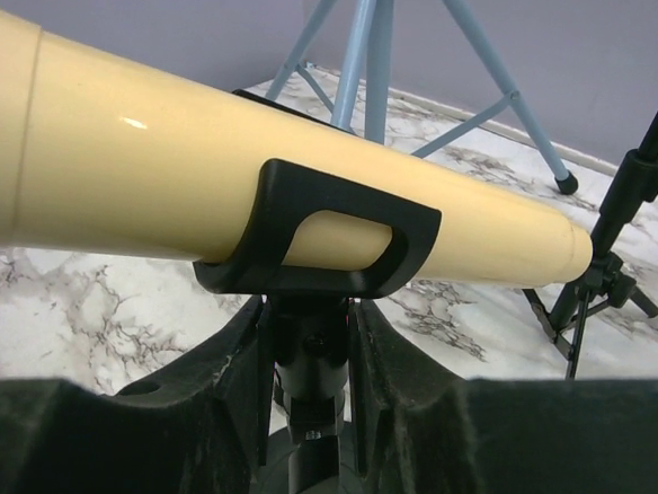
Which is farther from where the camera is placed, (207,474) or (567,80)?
(567,80)

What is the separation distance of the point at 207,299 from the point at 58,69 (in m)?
0.326

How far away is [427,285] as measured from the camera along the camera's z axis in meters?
0.383

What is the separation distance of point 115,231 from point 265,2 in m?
0.770

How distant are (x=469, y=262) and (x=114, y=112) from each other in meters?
0.090

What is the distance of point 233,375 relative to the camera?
92 mm

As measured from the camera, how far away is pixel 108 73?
0.067 meters

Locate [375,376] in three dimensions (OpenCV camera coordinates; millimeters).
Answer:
(9, 26, 88)

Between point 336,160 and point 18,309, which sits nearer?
point 336,160

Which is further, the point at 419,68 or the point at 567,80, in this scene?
the point at 419,68

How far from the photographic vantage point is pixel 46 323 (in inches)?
14.15

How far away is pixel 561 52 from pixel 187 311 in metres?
0.512

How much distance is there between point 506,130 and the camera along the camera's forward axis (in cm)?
59.9

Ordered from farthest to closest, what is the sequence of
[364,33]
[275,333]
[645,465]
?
[364,33] → [275,333] → [645,465]

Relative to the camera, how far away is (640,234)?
0.430 meters

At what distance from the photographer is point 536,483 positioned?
0.032m

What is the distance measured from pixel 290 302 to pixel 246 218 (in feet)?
0.138

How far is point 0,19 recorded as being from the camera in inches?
2.42

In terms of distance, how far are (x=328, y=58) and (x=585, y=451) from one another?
84.8cm

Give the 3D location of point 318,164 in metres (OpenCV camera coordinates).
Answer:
(-0.002, -0.016, 0.085)

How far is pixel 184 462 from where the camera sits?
7.1 cm

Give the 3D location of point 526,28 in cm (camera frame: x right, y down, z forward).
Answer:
(24.4, -26.9, 53.6)

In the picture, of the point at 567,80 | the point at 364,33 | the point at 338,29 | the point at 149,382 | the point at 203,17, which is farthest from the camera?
the point at 338,29
